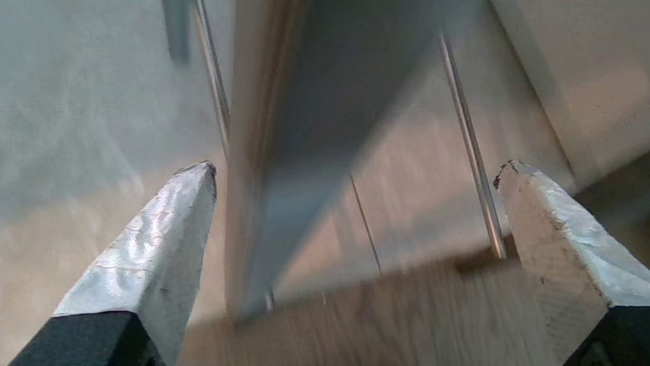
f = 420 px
Pixel (x=631, y=61): less than 10 inches from camera? (Y/N) N.
What's the camera's distance to pixel (x=638, y=11)? Use inches. Tell me briefly. Looks like 20.8 inches.
Estimate the real-world distance between pixel (x=362, y=355) and pixel (x=44, y=209). Use inches. Answer in a sentence. My estimate is 17.8 inches.
For this image, determine the depth of pixel (x=44, y=209). Use inches. Tell me briefly. About 20.1 inches.
how far away is pixel (x=228, y=325) from the camera in this shot
Use inches. Tell me briefly. Approximately 20.7 inches.
How distant is pixel (x=617, y=23) from pixel (x=318, y=252)? Use inches. Tell me briefly. About 19.9 inches apart.
What's the z-distance of pixel (x=362, y=355) from the camera? Use inches. Answer in a sentence. I'd estimate 21.8 inches.
